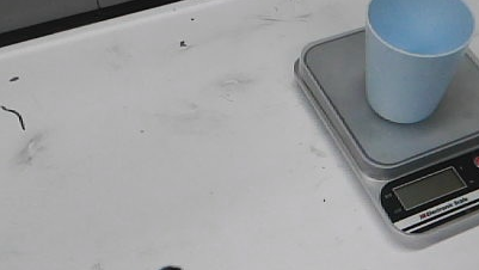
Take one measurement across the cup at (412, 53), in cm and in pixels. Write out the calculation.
Real size ≈ 6.7 cm
Edge pixels: (366, 53), (464, 53)
Size in the image = 464 - 366 = 98 px
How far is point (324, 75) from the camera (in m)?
0.48
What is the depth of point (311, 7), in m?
0.59
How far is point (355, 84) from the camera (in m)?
0.48
